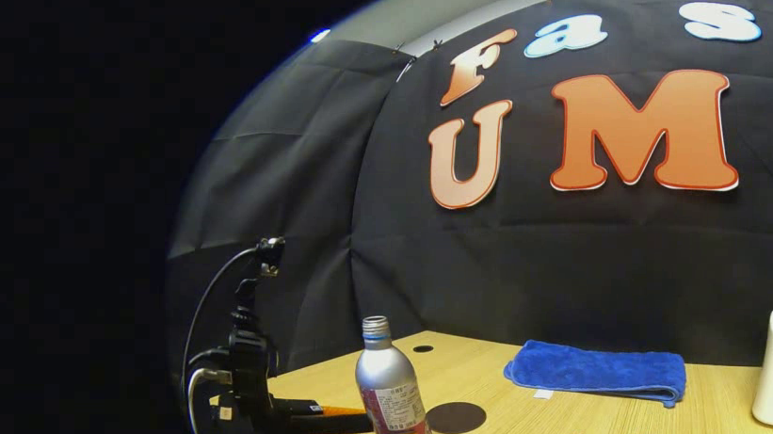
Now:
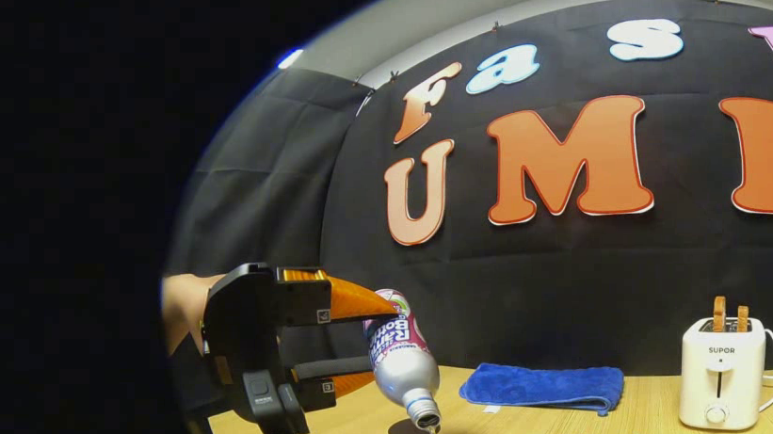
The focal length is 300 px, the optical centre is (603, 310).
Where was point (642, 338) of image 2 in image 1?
[708, 325]
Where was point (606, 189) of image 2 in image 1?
[688, 163]
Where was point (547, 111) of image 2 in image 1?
[621, 78]
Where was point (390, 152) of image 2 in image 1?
[435, 113]
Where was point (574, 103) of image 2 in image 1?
[651, 72]
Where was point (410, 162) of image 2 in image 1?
[459, 123]
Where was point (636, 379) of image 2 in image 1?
[696, 368]
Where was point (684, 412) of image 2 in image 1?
[760, 409]
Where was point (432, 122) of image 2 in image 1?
[485, 85]
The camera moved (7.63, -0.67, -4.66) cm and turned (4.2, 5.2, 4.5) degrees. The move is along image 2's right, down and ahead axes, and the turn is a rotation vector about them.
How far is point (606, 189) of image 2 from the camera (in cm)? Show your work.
Same point in image 1: (688, 163)
Lens distortion: too large to triangulate
Depth ≈ 51.9 cm
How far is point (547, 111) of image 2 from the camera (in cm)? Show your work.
Same point in image 1: (621, 78)
Lens distortion: too large to triangulate
Depth ≈ 51.1 cm
